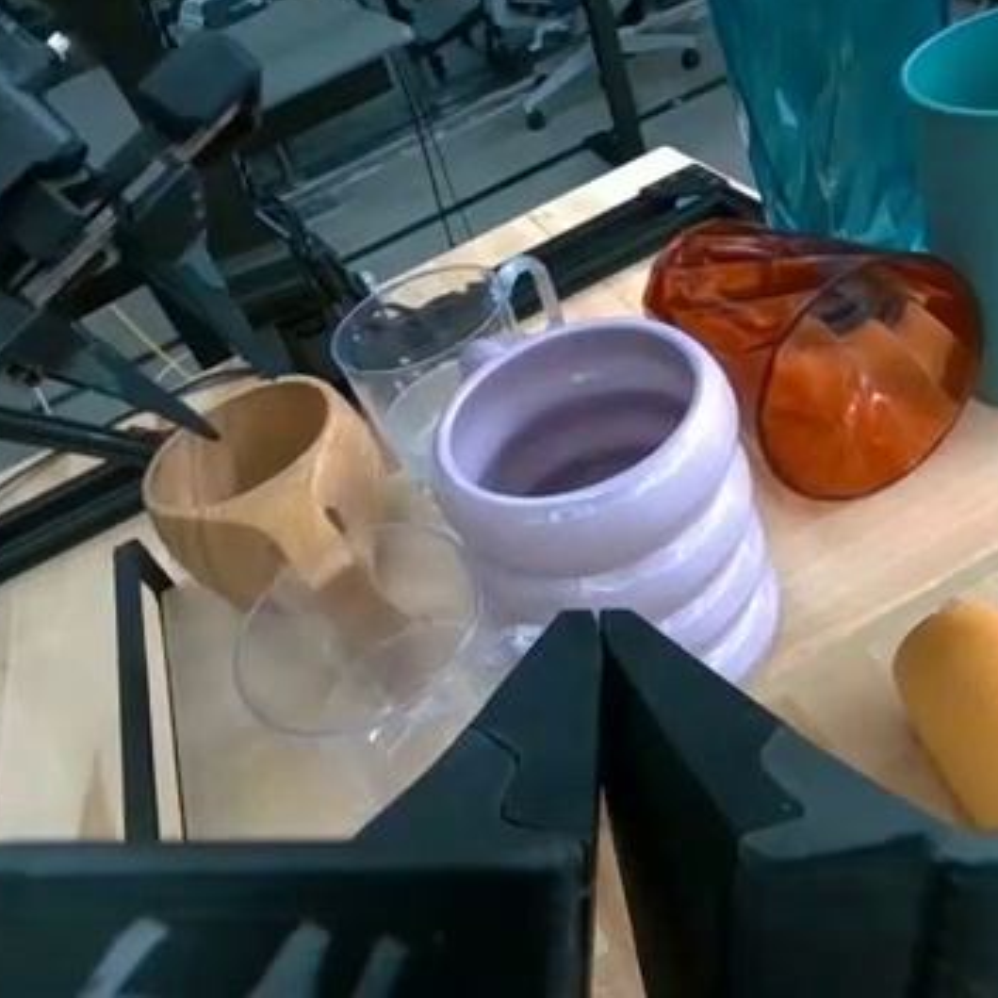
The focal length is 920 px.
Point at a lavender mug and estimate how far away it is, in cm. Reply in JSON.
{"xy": [586, 459], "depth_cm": 29.9}
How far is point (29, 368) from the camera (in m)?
0.313
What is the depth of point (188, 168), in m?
0.338
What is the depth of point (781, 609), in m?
0.311
